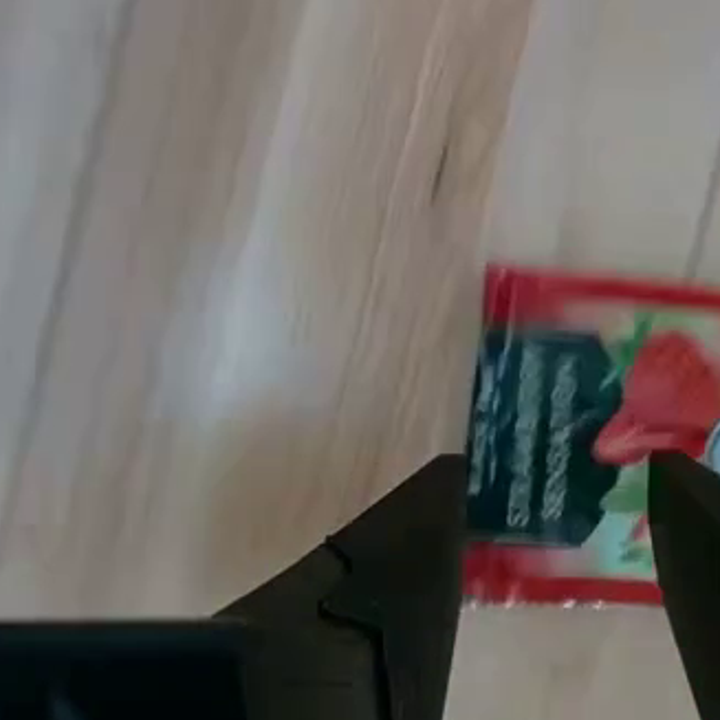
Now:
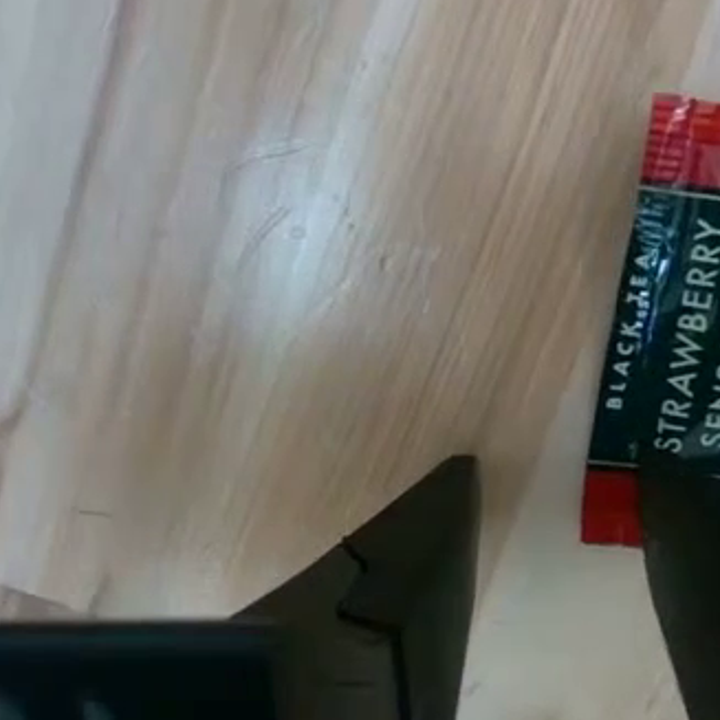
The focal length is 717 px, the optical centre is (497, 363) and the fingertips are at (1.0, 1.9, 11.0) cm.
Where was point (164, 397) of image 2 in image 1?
[108, 526]
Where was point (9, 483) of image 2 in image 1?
out of view
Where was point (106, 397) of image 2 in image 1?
[63, 534]
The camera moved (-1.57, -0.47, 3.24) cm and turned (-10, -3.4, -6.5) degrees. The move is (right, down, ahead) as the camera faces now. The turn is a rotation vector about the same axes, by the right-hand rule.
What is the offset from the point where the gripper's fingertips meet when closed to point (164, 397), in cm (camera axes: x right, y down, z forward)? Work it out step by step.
In image 1: (108, 526)
Lens distortion: too large to triangulate
Depth by eye ≈ 9.0 cm
Right of the camera = (x - centre x) × depth / focal length = (164 - 497) × 9.0 / 717 = -4.2 cm
Down from the camera = (y - centre y) × depth / focal length = (397 - 363) × 9.0 / 717 = 0.4 cm
From the fingertips = (right, down, depth) - fingertips = (-4.2, 0.4, 9.0) - (1.0, 1.9, 11.0) = (-5.2, -1.5, -2.0) cm
Between the fingers? no
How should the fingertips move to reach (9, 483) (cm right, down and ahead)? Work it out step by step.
In image 1: out of view, so can't triangulate
Depth by eye ≈ 9.2 cm
Right of the camera = (x - centre x) × depth / focal length = (9 - 497) × 9.2 / 717 = -6.3 cm
Down from the camera = (y - centre y) × depth / focal length = (483 - 363) × 9.2 / 717 = 1.5 cm
From the fingertips = (right, down, depth) - fingertips = (-6.3, 1.5, 9.2) - (1.0, 1.9, 11.0) = (-7.3, -0.4, -1.8) cm
Between the fingers? no
